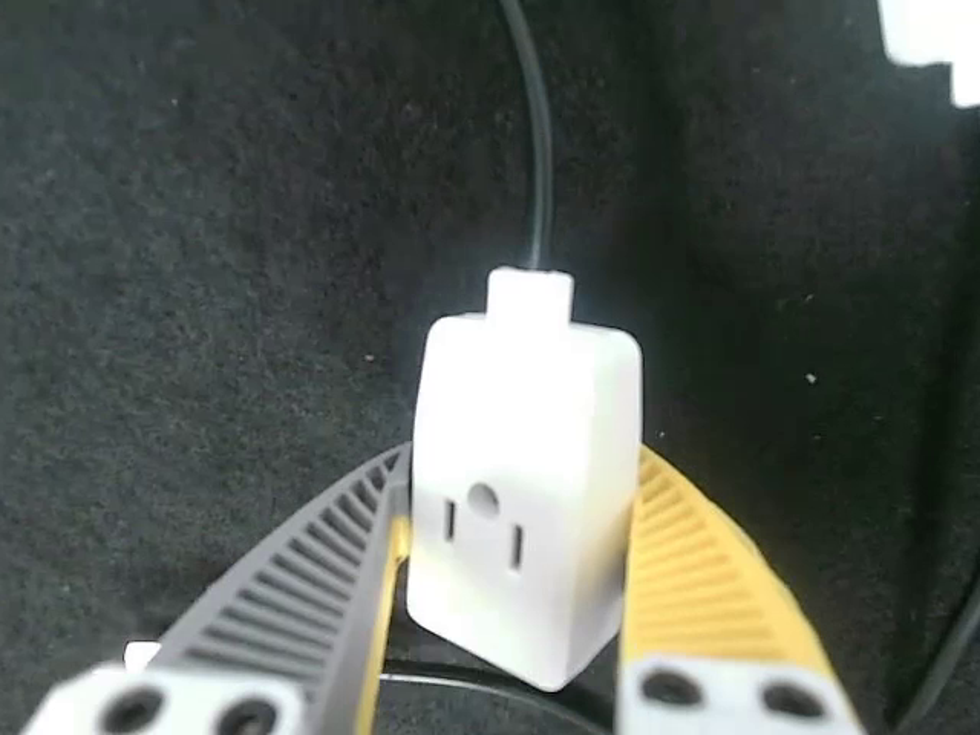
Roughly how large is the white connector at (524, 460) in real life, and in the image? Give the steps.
True size ≈ 6.0 cm
Opposite edges: (503, 668), (544, 274)
Apparent size = √((544 - 503)² + (668 - 274)²) = 396 px
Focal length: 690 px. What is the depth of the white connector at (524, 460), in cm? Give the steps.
Depth = focal length · true size / apparent size = 690 · 6.0 / 396 = 10.5 cm
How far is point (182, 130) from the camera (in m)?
0.125
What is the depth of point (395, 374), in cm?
13.3
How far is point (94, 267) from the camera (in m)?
0.133
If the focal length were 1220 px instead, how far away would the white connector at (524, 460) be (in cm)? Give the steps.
Depth = focal length · true size / apparent size = 1220 · 6.0 / 396 = 18.5 cm
